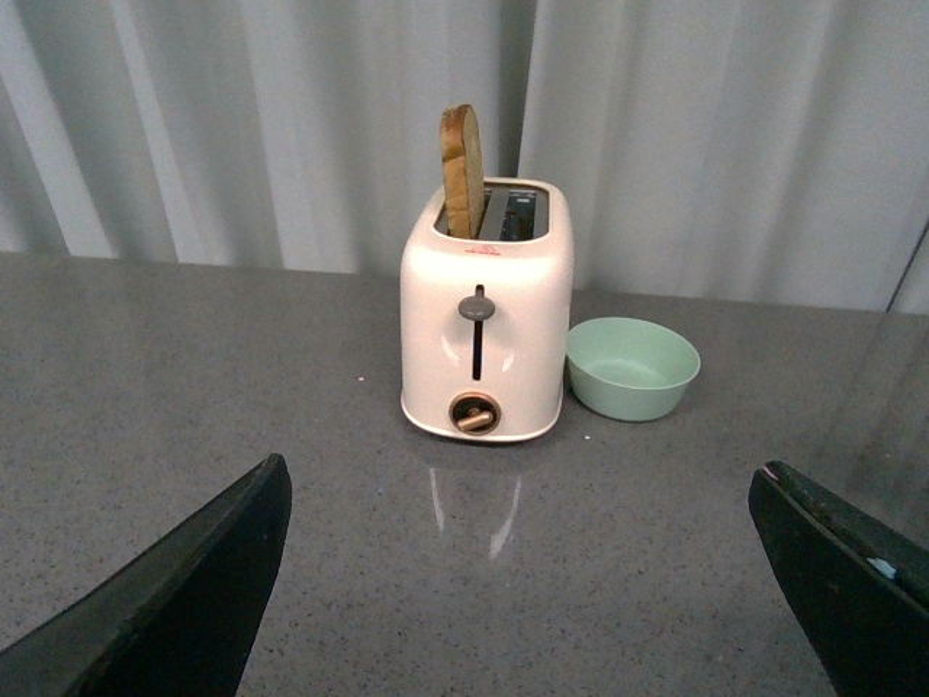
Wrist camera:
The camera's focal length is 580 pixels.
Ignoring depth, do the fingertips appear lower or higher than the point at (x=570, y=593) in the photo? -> higher
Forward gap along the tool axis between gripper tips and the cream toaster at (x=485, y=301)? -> 265 mm
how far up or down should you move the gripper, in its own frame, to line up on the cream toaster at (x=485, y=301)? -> down by 87 mm
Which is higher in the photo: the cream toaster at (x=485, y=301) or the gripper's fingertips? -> the cream toaster at (x=485, y=301)
